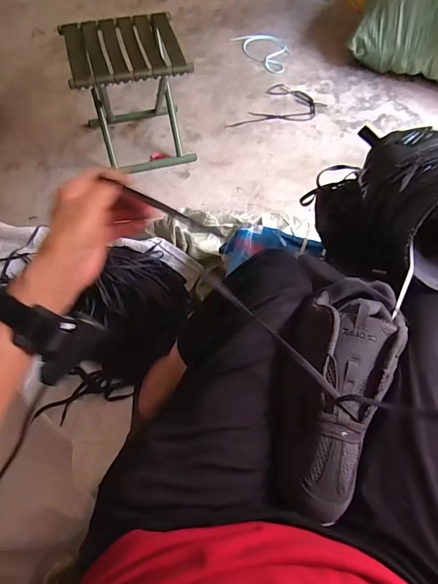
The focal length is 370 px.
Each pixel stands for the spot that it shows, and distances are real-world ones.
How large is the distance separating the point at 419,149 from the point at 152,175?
859 millimetres

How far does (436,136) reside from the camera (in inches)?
18.38

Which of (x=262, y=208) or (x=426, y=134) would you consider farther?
(x=262, y=208)

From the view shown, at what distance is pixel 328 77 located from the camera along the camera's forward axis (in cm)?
141.6

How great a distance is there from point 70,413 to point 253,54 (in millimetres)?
1475

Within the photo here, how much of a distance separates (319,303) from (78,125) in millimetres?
1216

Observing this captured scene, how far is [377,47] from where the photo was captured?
1.36 metres

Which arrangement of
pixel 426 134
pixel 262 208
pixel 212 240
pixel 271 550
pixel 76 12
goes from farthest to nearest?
pixel 76 12, pixel 262 208, pixel 212 240, pixel 426 134, pixel 271 550

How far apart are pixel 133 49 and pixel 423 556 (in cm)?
115.8

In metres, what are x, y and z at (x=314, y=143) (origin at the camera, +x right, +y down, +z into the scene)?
(0.326, -0.507, 1.260)

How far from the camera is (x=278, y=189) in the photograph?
1138mm

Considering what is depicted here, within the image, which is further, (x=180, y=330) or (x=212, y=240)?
(x=212, y=240)

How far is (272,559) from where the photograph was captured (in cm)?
27.4

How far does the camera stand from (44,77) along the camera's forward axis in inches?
57.46

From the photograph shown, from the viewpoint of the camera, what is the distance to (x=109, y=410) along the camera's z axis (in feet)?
2.41

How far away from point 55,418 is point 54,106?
46.84 inches

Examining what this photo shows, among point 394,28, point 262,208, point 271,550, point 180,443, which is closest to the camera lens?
point 271,550

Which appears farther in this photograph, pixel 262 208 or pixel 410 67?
pixel 410 67

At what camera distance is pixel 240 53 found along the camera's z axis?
4.843ft

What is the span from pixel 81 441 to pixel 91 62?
89.1 centimetres

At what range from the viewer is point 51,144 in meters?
1.22

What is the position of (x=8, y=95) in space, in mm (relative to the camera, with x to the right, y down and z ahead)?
(-784, -730, 1370)

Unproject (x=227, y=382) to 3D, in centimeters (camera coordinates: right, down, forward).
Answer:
(0.8, 9.5, 38.4)
